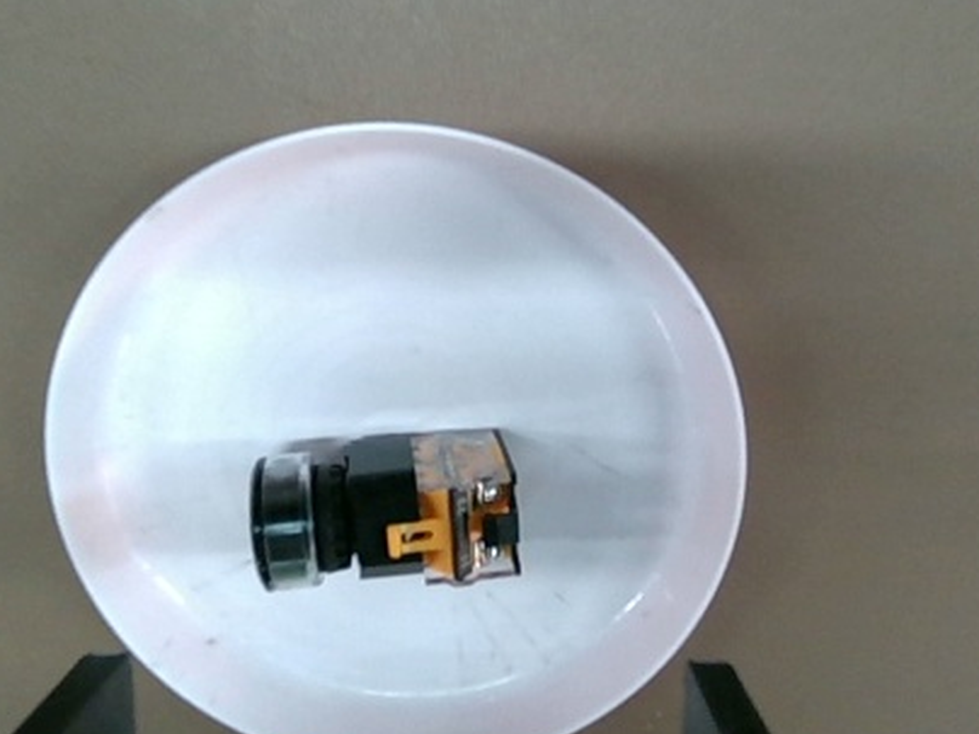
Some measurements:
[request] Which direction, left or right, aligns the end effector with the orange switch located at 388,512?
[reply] left
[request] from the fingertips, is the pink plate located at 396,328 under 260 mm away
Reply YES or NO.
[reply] YES.
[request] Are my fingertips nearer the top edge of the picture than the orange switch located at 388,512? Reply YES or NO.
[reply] NO.
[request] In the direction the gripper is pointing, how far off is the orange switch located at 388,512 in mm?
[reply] 72
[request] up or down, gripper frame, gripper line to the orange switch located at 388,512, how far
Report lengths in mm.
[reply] up: 9
